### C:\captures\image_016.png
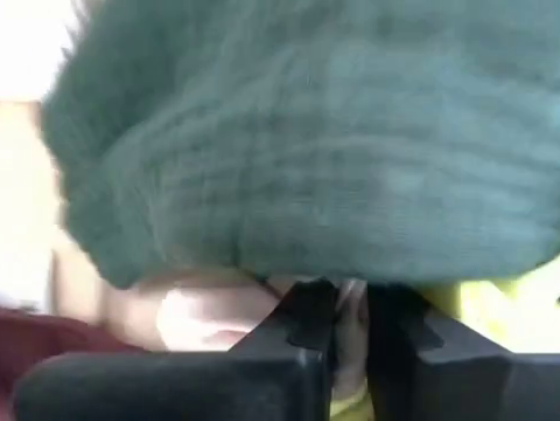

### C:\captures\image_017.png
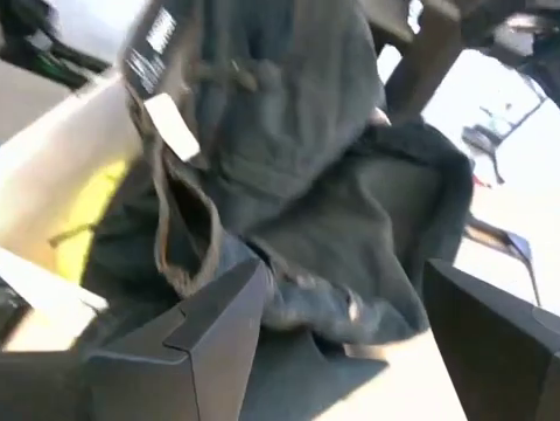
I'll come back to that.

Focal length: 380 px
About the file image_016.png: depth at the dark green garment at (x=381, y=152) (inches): 2.5
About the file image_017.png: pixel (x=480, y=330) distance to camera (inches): 2.9
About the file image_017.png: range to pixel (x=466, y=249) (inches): 26.6
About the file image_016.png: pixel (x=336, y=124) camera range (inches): 2.5
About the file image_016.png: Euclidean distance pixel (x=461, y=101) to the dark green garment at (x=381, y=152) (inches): 0.6
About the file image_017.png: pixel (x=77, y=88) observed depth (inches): 24.5
